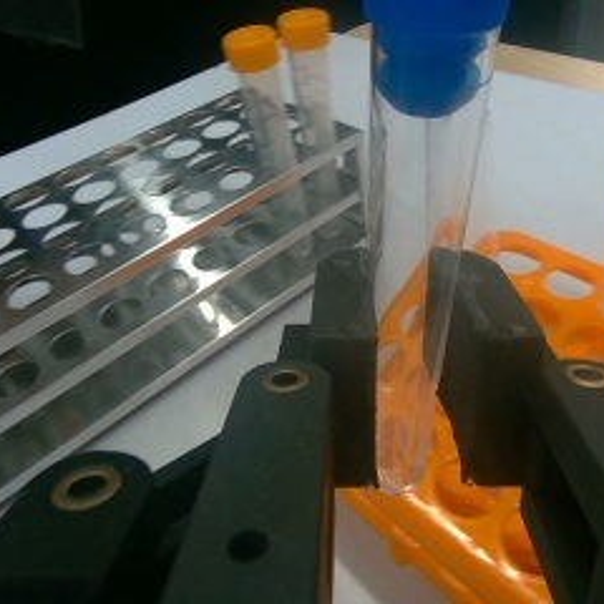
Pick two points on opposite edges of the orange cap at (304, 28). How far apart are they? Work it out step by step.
Physical span ≈ 1.9 cm
Edges: (280, 28), (328, 28)
Apparent span = 328 - 280 = 48 px
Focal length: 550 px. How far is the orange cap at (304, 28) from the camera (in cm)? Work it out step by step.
Distance from the camera = focal length · physical span / apparent span = 550 · 1.9 / 48 = 21.8 cm
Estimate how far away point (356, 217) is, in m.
0.292
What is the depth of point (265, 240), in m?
0.256
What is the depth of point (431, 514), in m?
0.147
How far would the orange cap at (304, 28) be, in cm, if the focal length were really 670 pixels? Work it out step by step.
Distance from the camera = focal length · physical span / apparent span = 670 · 1.9 / 48 = 26.5 cm
